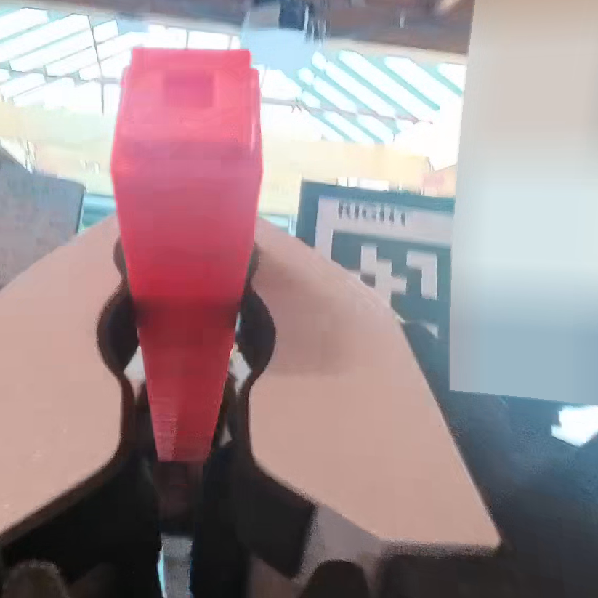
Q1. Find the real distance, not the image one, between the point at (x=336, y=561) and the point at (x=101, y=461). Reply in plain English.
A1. The point at (x=101, y=461) lies at a distance from the point at (x=336, y=561) of about 2.9 cm.

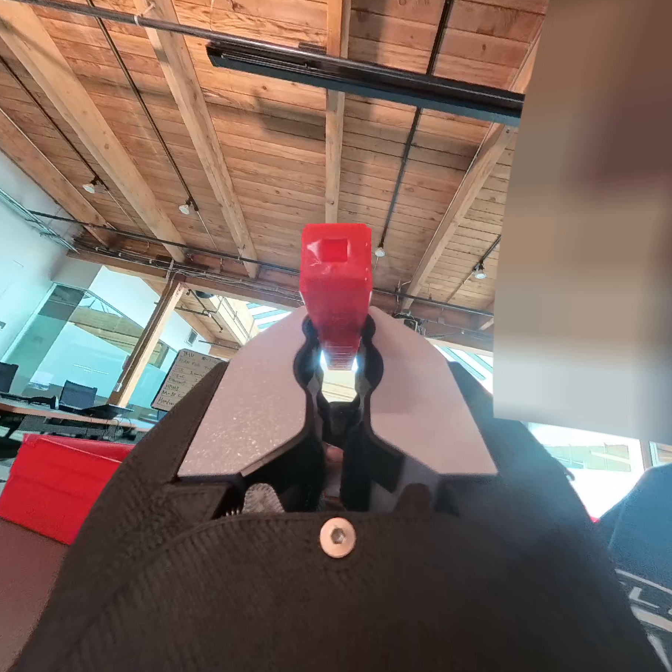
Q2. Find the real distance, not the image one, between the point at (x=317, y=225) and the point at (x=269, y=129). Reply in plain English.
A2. The point at (x=269, y=129) lies at a distance from the point at (x=317, y=225) of about 329.6 cm.

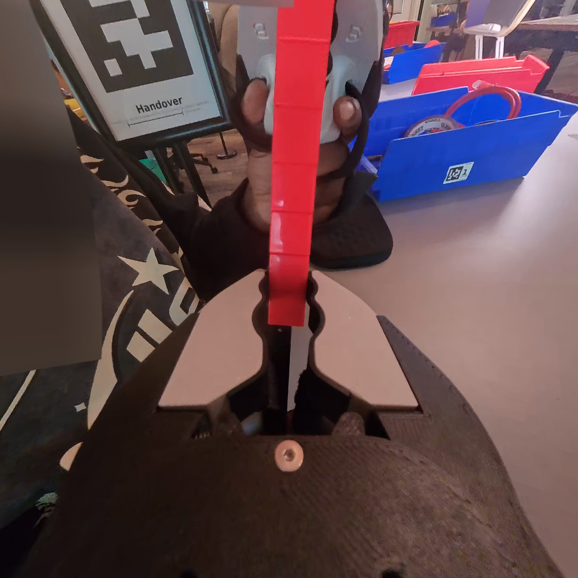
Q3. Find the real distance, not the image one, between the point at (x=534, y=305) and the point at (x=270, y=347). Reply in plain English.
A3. The point at (x=270, y=347) lies at a distance from the point at (x=534, y=305) of about 29.0 cm.

